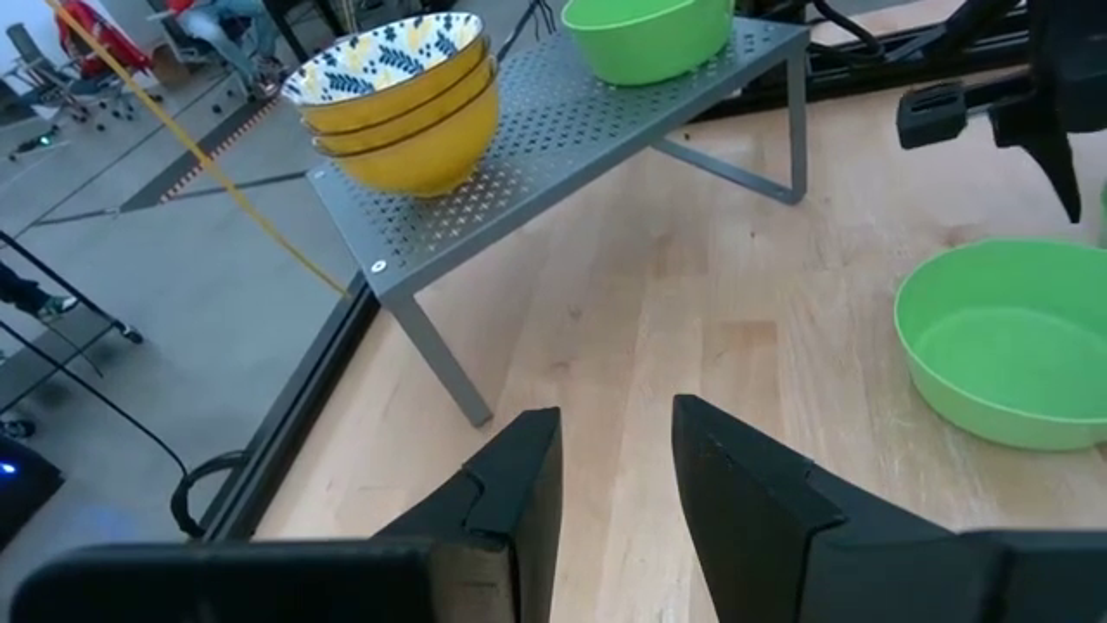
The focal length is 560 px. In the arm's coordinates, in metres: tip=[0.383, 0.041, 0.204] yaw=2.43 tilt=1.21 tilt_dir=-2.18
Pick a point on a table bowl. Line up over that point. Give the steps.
Table bowl: at (421, 166)
Where the gripper would land: below the image
Gap right in the image ~ -0.097 m
Gap up in the image ~ 0.217 m
Image right, in the arm's axes = (cos(yaw), sin(yaw)) = (cos(2.43), sin(2.43)) = (-0.757, 0.653)
Image up, in the arm's axes = (-sin(yaw), cos(yaw)) = (-0.653, -0.757)
Move = gap right * image right + gap up * image up = -0.097 * (-0.757, 0.653) + 0.217 * (-0.653, -0.757) = (-0.068, -0.228) m
New position = tip + move = (0.383, 0.041) + (-0.068, -0.228) = (0.315, -0.187) m
Length of the move = sqrt((-0.068)**2 + (-0.228)**2) = 0.238 m
Lined up already (within 0.02 m)? 0.238 >= 0.02, so no
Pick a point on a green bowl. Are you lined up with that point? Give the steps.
Green bowl: at (1000, 303)
Where the gripper would land: below the image
Gap right in the image ~ 0.199 m
Gap up in the image ~ 0.172 m
Image right, in the arm's axes = (cos(yaw), sin(yaw)) = (cos(2.43), sin(2.43)) = (-0.757, 0.653)
Image up, in the arm's axes = (-sin(yaw), cos(yaw)) = (-0.653, -0.757)
Move = gap right * image right + gap up * image up = 0.199 * (-0.757, 0.653) + 0.172 * (-0.653, -0.757) = (-0.263, 0.000) m
New position = tip + move = (0.383, 0.041) + (-0.263, 0.000) = (0.120, 0.041) m
Length of the move = sqrt((-0.263)**2 + 0.000**2) = 0.263 m
Lined up (within 0.02 m)? 0.263 >= 0.02, so no
